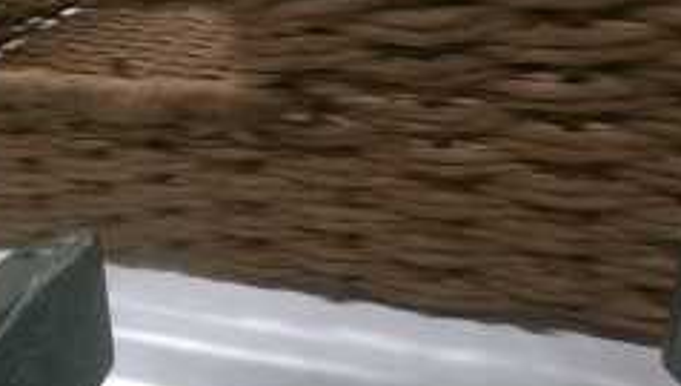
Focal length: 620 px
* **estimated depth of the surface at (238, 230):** 0.17 m
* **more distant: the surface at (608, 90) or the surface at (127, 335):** the surface at (127, 335)
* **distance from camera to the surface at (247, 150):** 0.15 m
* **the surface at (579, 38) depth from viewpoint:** 0.11 m
